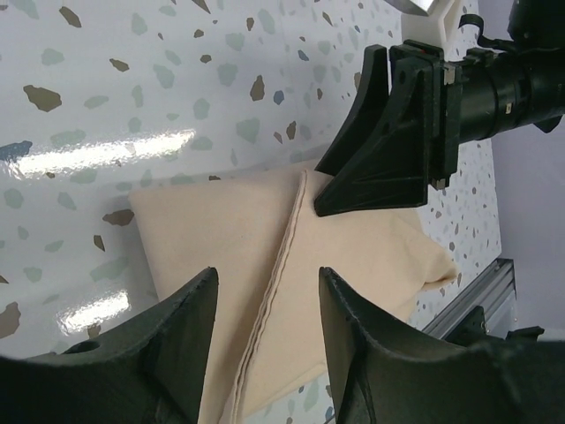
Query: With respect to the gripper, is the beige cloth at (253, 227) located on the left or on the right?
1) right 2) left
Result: 2
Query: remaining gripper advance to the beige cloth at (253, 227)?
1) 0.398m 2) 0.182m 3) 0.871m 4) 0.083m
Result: 4
